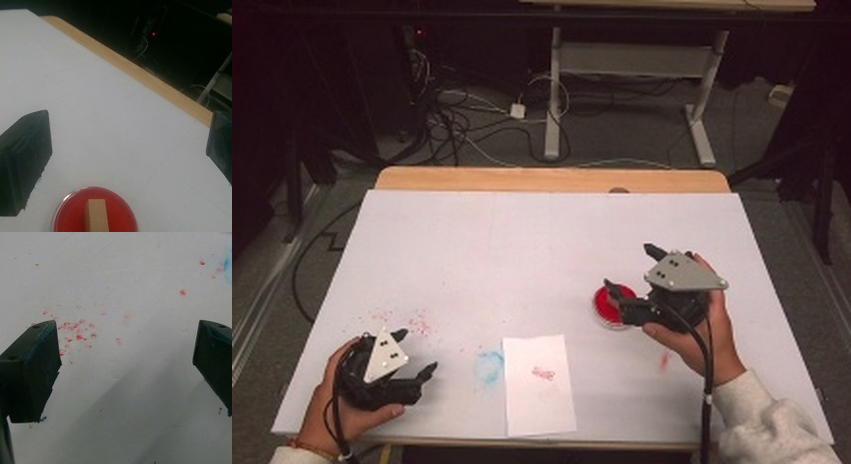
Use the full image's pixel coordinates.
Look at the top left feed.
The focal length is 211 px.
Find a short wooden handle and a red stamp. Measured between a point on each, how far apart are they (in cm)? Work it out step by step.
Short wooden handle: pixel (96, 215), depth ≈ 16.8 cm
Red stamp: pixel (74, 217), depth ≈ 18.7 cm
Gap in the image plane ≈ 2.3 cm
Depth gap = 18.7 − 16.8 = 1.9 cm
Total distance = √(gap in the image plane² + depth gap²) = √(2.3² + 1.9²) = 3.0 cm
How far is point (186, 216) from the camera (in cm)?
23.5
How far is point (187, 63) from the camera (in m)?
1.662
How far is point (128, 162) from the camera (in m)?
0.271
